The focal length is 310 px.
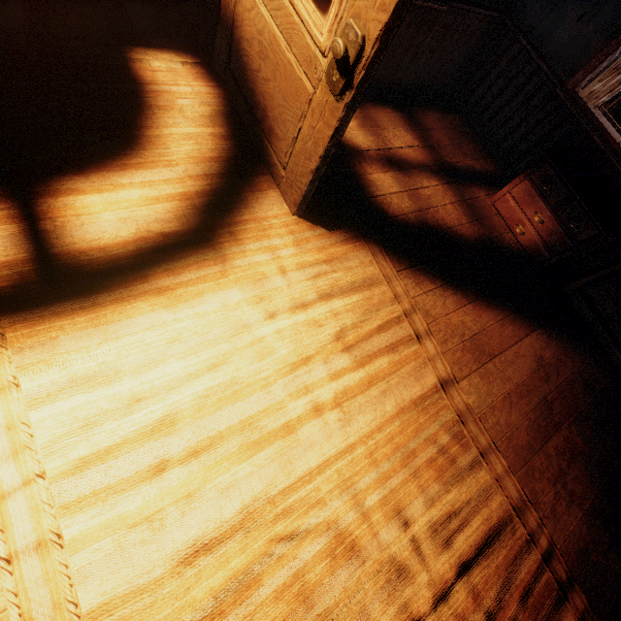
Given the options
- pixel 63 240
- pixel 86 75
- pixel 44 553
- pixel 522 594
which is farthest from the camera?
pixel 86 75

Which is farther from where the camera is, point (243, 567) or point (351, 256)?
point (351, 256)

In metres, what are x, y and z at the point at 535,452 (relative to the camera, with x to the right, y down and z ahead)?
(1.73, 1.09, 2.39)

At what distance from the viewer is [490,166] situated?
3.79 m

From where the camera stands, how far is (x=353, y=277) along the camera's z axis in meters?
2.34

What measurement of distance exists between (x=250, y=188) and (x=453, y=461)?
238cm

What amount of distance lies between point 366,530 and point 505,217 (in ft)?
10.9

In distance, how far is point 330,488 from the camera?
1.72m

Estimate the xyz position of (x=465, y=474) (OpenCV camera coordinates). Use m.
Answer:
(1.03, 1.09, 2.06)

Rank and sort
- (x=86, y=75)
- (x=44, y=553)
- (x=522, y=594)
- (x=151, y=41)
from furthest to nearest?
(x=151, y=41) > (x=86, y=75) > (x=522, y=594) > (x=44, y=553)

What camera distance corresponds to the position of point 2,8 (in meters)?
2.16

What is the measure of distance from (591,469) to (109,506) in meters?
3.41

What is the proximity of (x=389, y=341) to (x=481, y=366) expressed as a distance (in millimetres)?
901

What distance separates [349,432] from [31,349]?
1.71m

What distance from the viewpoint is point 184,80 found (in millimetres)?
2529

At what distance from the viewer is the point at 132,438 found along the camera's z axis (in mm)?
1484

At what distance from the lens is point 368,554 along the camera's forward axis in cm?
167

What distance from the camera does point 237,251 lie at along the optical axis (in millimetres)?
2066

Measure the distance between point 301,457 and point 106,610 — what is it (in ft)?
3.24

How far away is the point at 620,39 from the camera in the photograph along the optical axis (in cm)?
276

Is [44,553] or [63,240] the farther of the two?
[63,240]

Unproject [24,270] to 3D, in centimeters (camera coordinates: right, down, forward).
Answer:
(-147, -21, 160)

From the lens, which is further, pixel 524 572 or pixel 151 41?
pixel 151 41
